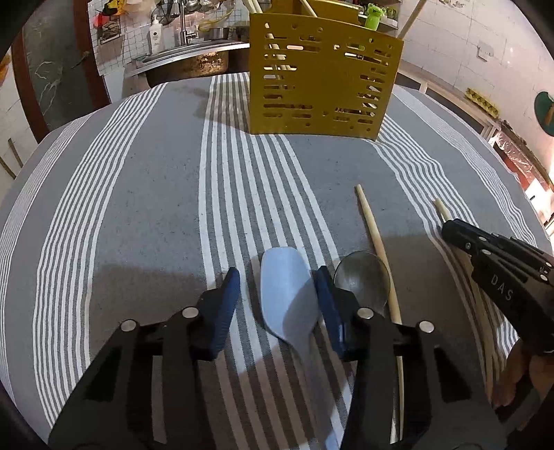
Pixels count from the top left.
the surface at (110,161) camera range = 18 centimeters
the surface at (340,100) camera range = 19 centimeters
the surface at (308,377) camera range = 9 centimeters
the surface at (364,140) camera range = 22 centimeters
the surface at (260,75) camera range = 16 centimeters
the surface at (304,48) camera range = 14 centimeters
